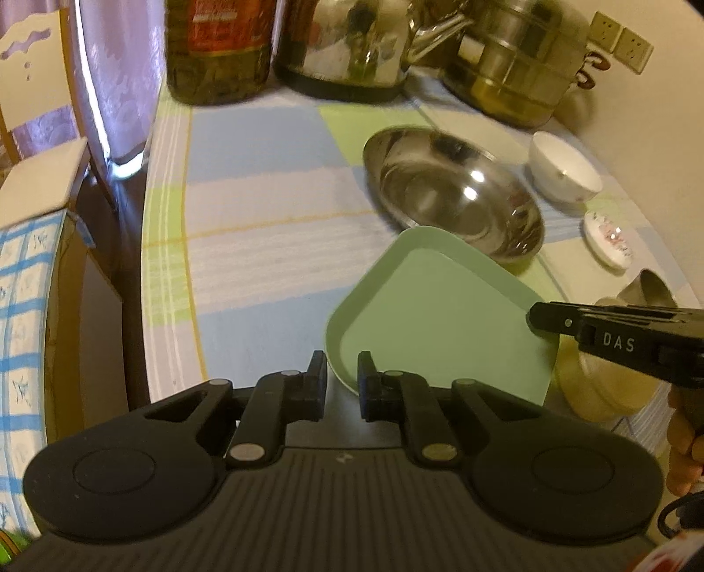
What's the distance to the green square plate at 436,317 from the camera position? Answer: 7.9 in.
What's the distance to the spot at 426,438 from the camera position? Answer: 2.6 in.
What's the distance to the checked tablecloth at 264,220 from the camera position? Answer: 11.1 in.
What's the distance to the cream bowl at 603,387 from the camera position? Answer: 7.6 in.
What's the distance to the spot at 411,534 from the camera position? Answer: 1.5 in.
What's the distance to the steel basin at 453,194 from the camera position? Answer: 13.6 in.
